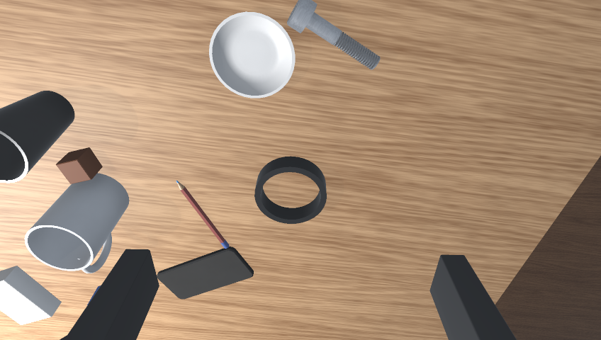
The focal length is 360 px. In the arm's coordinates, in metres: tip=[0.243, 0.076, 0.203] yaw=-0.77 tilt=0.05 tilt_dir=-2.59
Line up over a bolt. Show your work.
Bolt: pixel (329, 32)
Spot straight below the gripper: (303, 47)
Gap right in the image ≈ 0.025 m
Gap up in the image ≈ 0.020 m
Image right, in the arm's axes = (cos(yaw), sin(yaw)) = (cos(-0.77), sin(-0.77)) = (0.718, -0.696)
Image up, in the arm's axes = (-sin(yaw), cos(yaw)) = (0.696, 0.718)
Move = gap right × image right + gap up × image up = 0.025 × (0.718, -0.696) + 0.020 × (0.696, 0.718) = (0.032, -0.003) m
Goal = tip + move = (0.243, 0.076) + (0.032, -0.003) = (0.275, 0.073) m
Length of the move = √(0.032² + (-0.003)²) = 0.032 m
Lined up already (within 0.02 m)? 0.032 ≥ 0.02, so no
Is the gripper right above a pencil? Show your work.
Pencil: pixel (203, 215)
Spot straight below the gripper: (303, 47)
Gap right in the image ≈ -0.132 m
Gap up in the image ≈ -0.229 m
Image right, in the arm's axes = (cos(yaw), sin(yaw)) = (cos(-0.77), sin(-0.77)) = (0.718, -0.696)
Image up, in the arm's axes = (-sin(yaw), cos(yaw)) = (0.696, 0.718)
Move = gap right × image right + gap up × image up = -0.132 × (0.718, -0.696) + (-0.229) × (0.696, 0.718) = (-0.254, -0.073) m
Goal = tip + move = (0.243, 0.076) + (-0.254, -0.073) = (-0.011, 0.003) m
Length of the move = √((-0.254)² + (-0.073)²) = 0.264 m
Lined up (within 0.02 m)? 0.264 ≥ 0.02, so no
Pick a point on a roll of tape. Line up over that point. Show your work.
Roll of tape: pixel (290, 212)
Spot straight below the gripper: (303, 47)
Gap right in the image ≈ -0.013 m
Gap up in the image ≈ -0.217 m
Image right, in the arm's axes = (cos(yaw), sin(yaw)) = (cos(-0.77), sin(-0.77)) = (0.718, -0.696)
Image up, in the arm's axes = (-sin(yaw), cos(yaw)) = (0.696, 0.718)
Move = gap right × image right + gap up × image up = -0.013 × (0.718, -0.696) + (-0.217) × (0.696, 0.718) = (-0.160, -0.147) m
Goal = tip + move = (0.243, 0.076) + (-0.160, -0.147) = (0.083, -0.071) m
Length of the move = √((-0.160)² + (-0.147)²) = 0.217 m
Lined up already (within 0.02 m)? 0.217 ≥ 0.02, so no
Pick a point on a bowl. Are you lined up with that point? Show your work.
Bowl: pixel (251, 54)
Spot straight below the gripper: (303, 47)
Gap right in the image ≈ -0.053 m
Gap up in the image ≈ -0.008 m
Image right, in the arm's axes = (cos(yaw), sin(yaw)) = (cos(-0.77), sin(-0.77)) = (0.718, -0.696)
Image up, in the arm's axes = (-sin(yaw), cos(yaw)) = (0.696, 0.718)
Move = gap right × image right + gap up × image up = -0.053 × (0.718, -0.696) + (-0.008) × (0.696, 0.718) = (-0.044, 0.031) m
Goal = tip + move = (0.243, 0.076) + (-0.044, 0.031) = (0.199, 0.107) m
Length of the move = √((-0.044)² + 0.031²) = 0.054 m
Lined up (within 0.02 m)? 0.054 ≥ 0.02, so no
